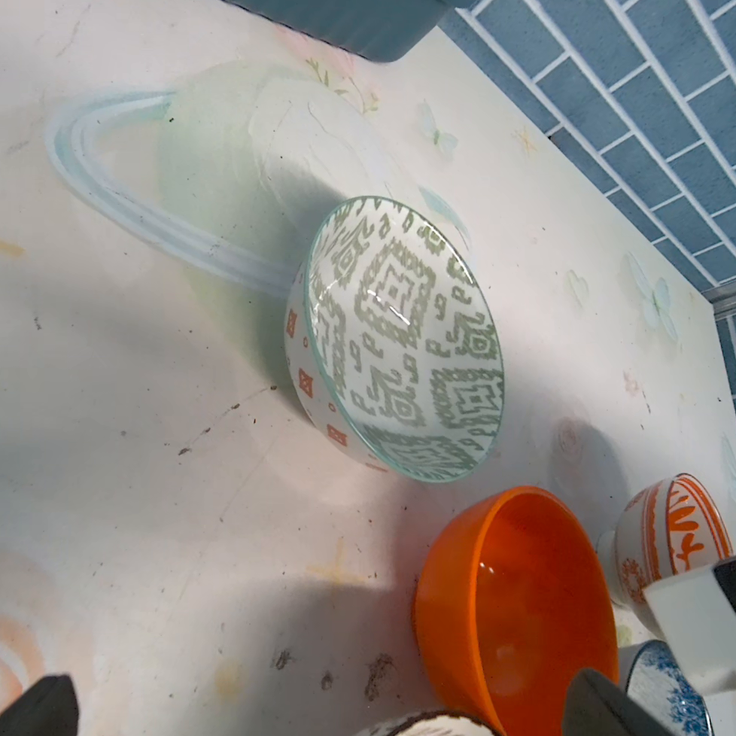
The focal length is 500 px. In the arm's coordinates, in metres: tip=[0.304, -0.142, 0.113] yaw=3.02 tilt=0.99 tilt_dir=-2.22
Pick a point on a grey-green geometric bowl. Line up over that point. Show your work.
Grey-green geometric bowl: pixel (401, 322)
Spot straight below the gripper: (131, 638)
Error right in the image ≈ 0.112 m
Error up in the image ≈ 0.136 m
Image right, in the arm's axes = (cos(yaw), sin(yaw)) = (cos(3.02), sin(3.02)) = (-0.993, 0.121)
Image up, in the arm's axes = (-sin(yaw), cos(yaw)) = (-0.121, -0.993)
Move = error right * image right + error up * image up = 0.112 * (-0.993, 0.121) + 0.136 * (-0.121, -0.993) = (-0.128, -0.121) m
Target = tip + move = (0.304, -0.142) + (-0.128, -0.121) = (0.176, -0.263) m
Length of the move = sqrt((-0.128)^2 + (-0.121)^2) = 0.176 m
Lined up to begin with (within 0.02 m)? 0.176 >= 0.02, so no
